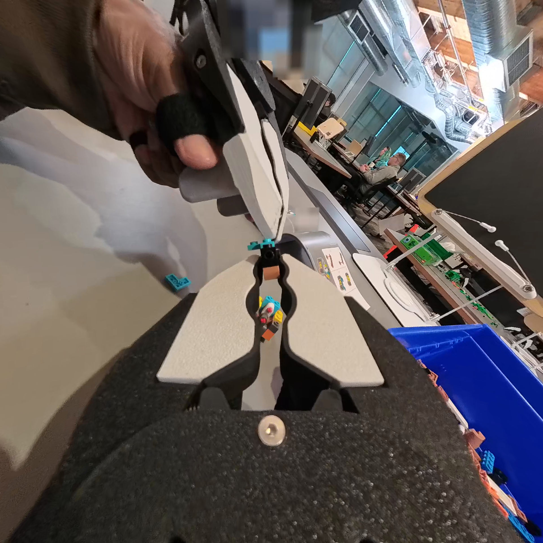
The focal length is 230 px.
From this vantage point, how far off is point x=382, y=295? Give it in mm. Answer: about 433 millimeters
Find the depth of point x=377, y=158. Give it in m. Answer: about 4.399 meters
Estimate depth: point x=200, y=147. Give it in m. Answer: about 0.124 meters
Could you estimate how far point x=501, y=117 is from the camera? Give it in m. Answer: about 3.814 meters
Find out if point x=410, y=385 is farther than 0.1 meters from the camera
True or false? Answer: false
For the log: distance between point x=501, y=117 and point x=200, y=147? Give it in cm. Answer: about 591.7 centimeters
